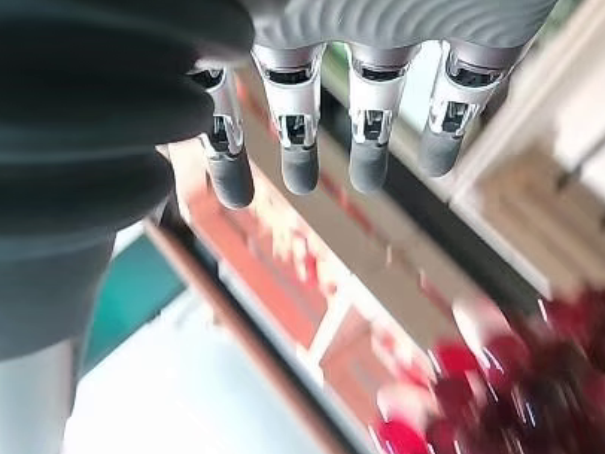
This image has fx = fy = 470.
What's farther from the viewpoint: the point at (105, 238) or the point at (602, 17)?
Farther: the point at (602, 17)
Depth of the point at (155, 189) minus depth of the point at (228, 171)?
My estimate is -9.6 centimetres.
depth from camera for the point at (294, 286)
Around 99.7 centimetres.
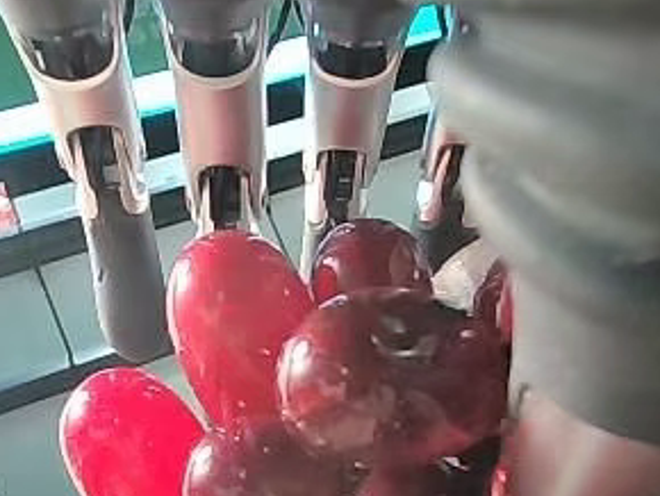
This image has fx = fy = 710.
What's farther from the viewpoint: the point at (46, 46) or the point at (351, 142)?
Farther: the point at (351, 142)
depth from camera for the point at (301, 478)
Around 8.9 centimetres.
